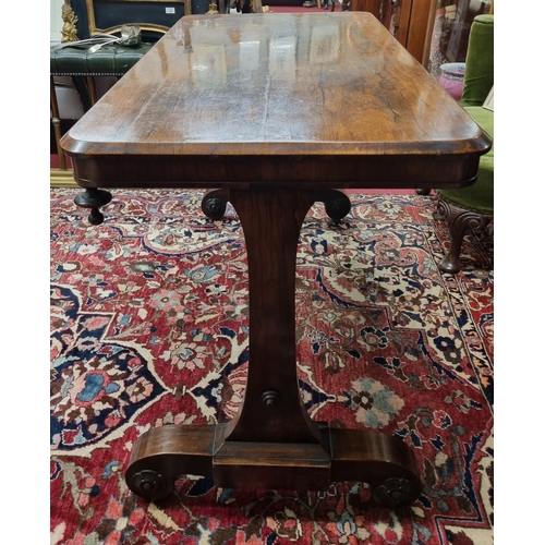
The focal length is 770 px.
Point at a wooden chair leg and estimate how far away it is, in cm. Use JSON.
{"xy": [458, 231], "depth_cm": 221.0}
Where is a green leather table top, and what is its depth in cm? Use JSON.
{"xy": [96, 60], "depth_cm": 282.5}
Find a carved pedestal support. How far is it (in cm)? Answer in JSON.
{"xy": [271, 390], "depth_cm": 156.2}
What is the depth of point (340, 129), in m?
1.358
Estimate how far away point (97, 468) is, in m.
1.693
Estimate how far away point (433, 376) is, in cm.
188.6
